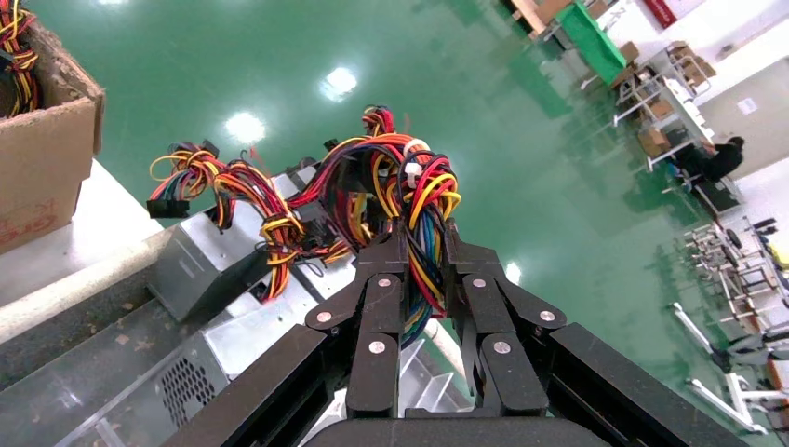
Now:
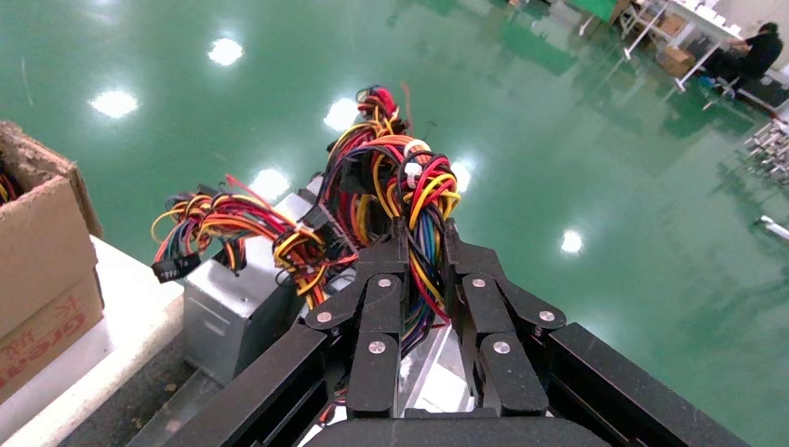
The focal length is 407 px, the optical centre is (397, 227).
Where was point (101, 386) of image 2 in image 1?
[78, 291]
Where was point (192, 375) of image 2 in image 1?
[149, 301]
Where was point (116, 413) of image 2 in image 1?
[80, 316]
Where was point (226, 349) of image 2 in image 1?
[190, 290]
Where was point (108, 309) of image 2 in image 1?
[79, 218]
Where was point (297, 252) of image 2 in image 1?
[280, 232]
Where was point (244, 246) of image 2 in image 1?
[234, 208]
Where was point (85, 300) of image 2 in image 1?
[62, 204]
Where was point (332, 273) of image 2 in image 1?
[300, 258]
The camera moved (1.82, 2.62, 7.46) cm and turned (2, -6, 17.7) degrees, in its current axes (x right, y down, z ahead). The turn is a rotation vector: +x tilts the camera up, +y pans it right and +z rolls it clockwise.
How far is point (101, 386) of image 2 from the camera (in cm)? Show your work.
Match in image 1: (78, 291)
Lens distortion: small
Corrected for the turn = (78, 291) rotated by (-2, 6, -17.7) degrees = (172, 383)
Parallax in x = 172 - 101 = 71 px
Pixels from centre = 172 - 397 = -225 px
Depth = (focal length * move right - pixels from centre * move ahead) / parallax = (407 * 1.82 - (-225) * 7.46) / 71 = (740.74 - (-1678.5)) / 71 = 2419.24 / 71 = 34.1 cm
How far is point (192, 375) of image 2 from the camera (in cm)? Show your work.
Match in image 1: (149, 301)
Lens distortion: small
Corrected for the turn = (149, 301) rotated by (-2, 6, -17.7) degrees = (236, 374)
Parallax in x = 236 - 192 = 44 px
Pixels from centre = 236 - 397 = -161 px
Depth = (focal length * move right - pixels from centre * move ahead) / parallax = (407 * 1.82 - (-161) * 7.46) / 44 = (740.74 - (-1201.06)) / 44 = 1941.8 / 44 = 44.1 cm
